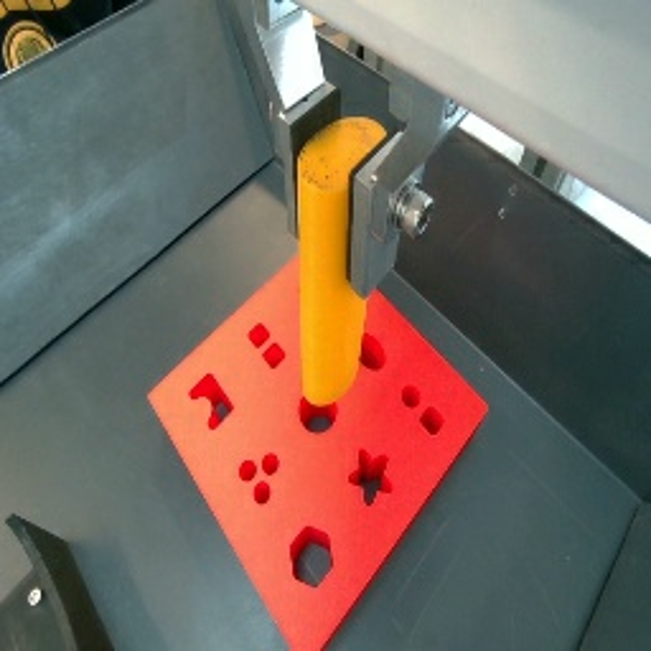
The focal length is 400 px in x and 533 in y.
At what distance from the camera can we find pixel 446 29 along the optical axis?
0.228 ft

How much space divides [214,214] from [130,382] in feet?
0.666

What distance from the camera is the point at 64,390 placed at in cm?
43.6

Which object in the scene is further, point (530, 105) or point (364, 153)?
point (364, 153)

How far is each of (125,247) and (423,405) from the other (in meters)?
0.379

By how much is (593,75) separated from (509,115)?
13 millimetres

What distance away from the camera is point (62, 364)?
45.0 centimetres

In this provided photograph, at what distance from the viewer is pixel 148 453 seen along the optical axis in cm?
40.4

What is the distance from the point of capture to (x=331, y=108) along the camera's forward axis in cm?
13.4

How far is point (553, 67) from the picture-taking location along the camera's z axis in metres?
0.060

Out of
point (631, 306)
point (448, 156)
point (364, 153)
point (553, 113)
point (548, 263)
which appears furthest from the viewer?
point (448, 156)

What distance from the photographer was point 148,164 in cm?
48.4

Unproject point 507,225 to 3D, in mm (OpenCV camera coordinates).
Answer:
(182, -72, 379)

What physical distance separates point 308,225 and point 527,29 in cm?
7.6

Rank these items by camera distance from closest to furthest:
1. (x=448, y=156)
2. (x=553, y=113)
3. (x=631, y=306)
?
(x=553, y=113) < (x=631, y=306) < (x=448, y=156)

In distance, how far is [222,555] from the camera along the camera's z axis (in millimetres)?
362

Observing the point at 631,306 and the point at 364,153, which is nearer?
the point at 364,153

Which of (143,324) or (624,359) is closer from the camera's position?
(624,359)

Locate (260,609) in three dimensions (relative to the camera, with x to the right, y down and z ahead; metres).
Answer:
(-0.050, 0.186, 0.344)

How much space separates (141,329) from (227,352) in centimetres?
14.1

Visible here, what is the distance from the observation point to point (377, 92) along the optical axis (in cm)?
42.2

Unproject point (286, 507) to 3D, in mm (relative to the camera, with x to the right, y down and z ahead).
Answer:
(-27, 114, 330)

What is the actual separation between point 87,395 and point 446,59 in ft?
1.526
